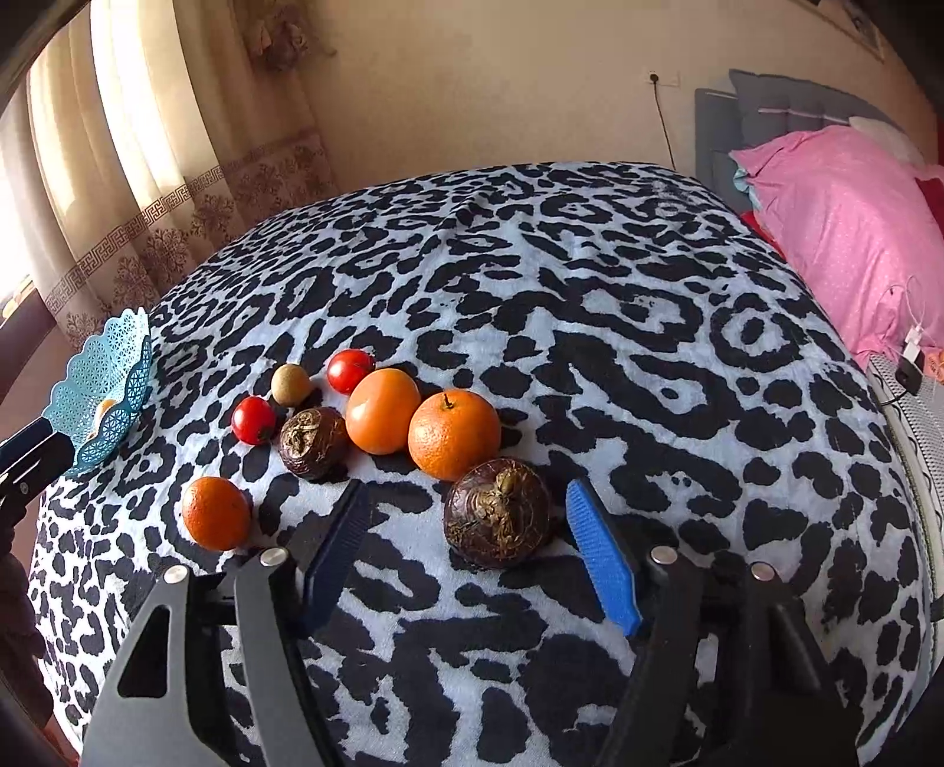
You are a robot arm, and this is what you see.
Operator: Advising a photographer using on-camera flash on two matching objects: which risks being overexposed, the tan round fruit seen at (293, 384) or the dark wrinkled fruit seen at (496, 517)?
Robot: the dark wrinkled fruit
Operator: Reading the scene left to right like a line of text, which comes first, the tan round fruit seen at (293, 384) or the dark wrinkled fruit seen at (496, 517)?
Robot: the tan round fruit
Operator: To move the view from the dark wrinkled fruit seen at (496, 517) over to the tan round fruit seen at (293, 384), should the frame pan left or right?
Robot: left
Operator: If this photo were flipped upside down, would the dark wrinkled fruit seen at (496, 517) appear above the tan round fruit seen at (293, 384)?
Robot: yes
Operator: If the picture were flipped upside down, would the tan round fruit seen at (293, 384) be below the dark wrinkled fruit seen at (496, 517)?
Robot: yes
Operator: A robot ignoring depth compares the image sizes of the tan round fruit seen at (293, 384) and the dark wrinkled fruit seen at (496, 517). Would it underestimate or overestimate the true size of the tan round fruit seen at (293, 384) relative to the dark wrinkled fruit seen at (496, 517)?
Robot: underestimate
